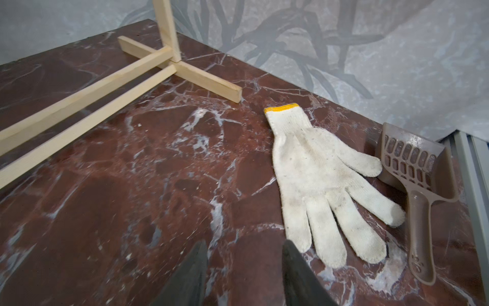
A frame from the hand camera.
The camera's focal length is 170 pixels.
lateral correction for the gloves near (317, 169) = right
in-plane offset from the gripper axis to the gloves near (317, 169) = right 9.8 centimetres / down 3.3 centimetres
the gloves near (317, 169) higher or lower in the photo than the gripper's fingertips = higher
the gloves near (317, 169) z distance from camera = 22.6 centimetres
